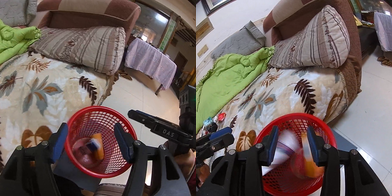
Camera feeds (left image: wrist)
[INFO] depth at the spot at 33,148: 0.06 m
[INFO] depth at the spot at 53,116: 0.22 m
[INFO] depth at the spot at 152,96: 1.54 m
[INFO] depth at the spot at 155,50: 1.23 m
